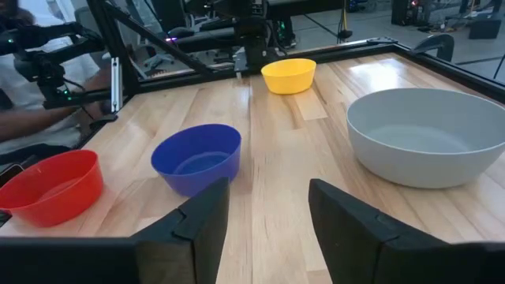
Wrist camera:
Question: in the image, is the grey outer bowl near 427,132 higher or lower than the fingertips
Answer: higher

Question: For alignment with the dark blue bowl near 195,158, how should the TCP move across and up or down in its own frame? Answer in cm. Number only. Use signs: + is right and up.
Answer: -9.5, -10.4

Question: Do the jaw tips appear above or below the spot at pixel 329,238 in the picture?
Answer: above

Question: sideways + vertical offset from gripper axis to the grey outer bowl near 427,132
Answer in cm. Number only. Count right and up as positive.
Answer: 23.3, -5.3

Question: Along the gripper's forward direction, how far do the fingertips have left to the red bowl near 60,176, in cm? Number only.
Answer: 24.9

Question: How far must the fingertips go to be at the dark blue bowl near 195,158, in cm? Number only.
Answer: 30.0

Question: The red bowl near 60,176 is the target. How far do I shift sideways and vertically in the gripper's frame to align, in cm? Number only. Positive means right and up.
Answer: -30.1, -12.8

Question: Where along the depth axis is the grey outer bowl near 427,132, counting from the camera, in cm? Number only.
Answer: 34.9

